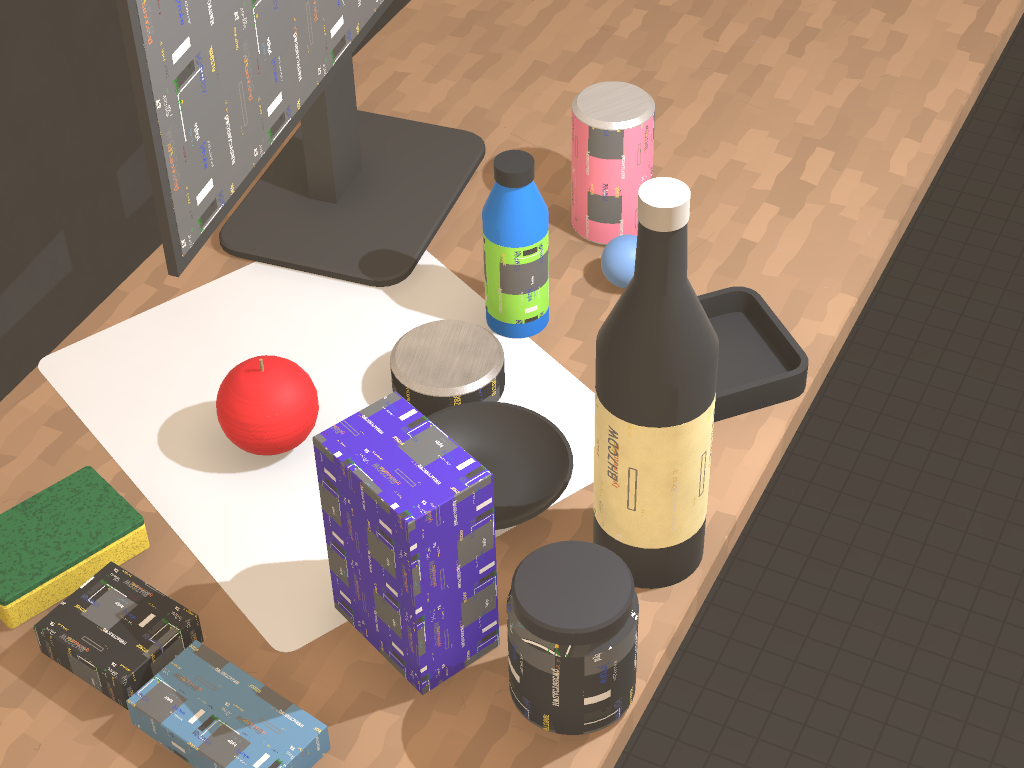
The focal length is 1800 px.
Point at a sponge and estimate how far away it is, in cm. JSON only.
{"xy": [63, 542], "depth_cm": 120.8}
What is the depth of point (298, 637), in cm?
118.2
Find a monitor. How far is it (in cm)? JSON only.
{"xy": [244, 108], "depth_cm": 128.3}
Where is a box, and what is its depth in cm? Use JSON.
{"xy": [117, 632], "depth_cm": 115.2}
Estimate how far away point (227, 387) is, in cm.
127.5
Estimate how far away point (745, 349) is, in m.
1.379
